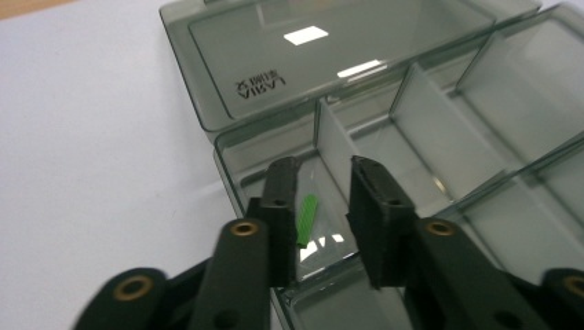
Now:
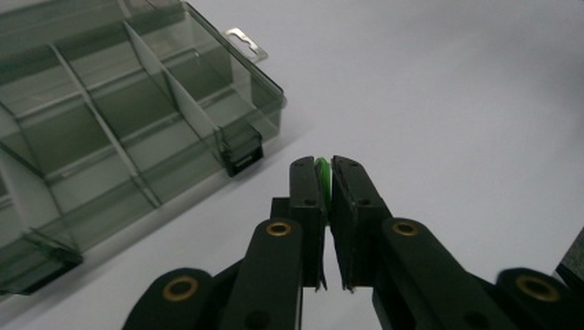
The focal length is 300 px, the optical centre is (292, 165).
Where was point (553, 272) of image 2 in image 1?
out of view
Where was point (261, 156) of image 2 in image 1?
out of view
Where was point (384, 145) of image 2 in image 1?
out of view
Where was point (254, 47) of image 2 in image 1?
out of view
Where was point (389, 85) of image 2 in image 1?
out of view
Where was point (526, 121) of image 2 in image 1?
out of view
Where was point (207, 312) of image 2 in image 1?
on the gripper
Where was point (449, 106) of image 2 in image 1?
out of view
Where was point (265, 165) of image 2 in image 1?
out of view
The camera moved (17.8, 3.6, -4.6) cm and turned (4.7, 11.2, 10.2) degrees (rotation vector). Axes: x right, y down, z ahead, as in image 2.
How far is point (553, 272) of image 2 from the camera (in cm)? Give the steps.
In image 1: out of view, so can't triangulate
Estimated depth ≈ 18.1 cm
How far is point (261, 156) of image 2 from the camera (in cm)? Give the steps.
In image 1: out of view, so can't triangulate
Estimated depth ≈ 20.1 cm
